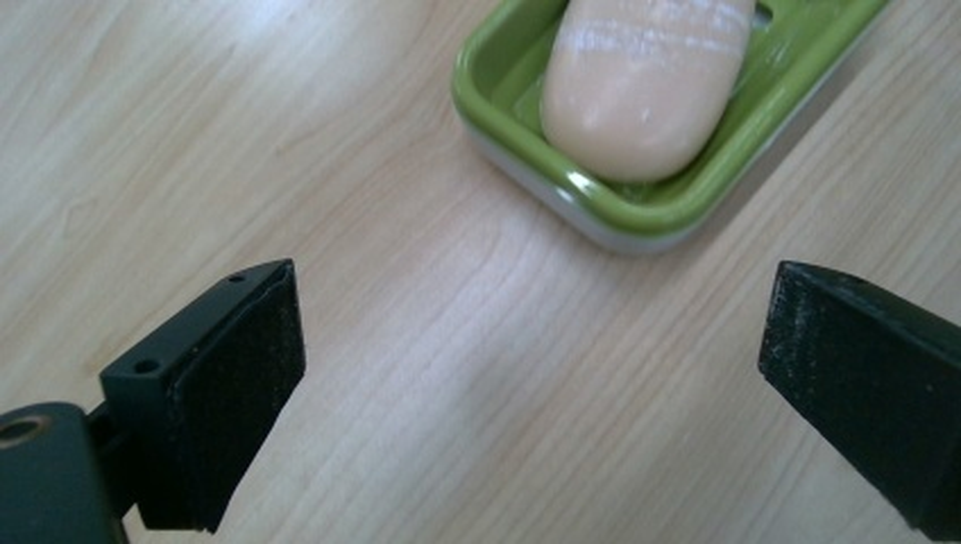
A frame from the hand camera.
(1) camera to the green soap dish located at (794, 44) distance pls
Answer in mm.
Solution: 161 mm.
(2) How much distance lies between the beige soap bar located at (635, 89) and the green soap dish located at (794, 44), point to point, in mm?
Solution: 64 mm.
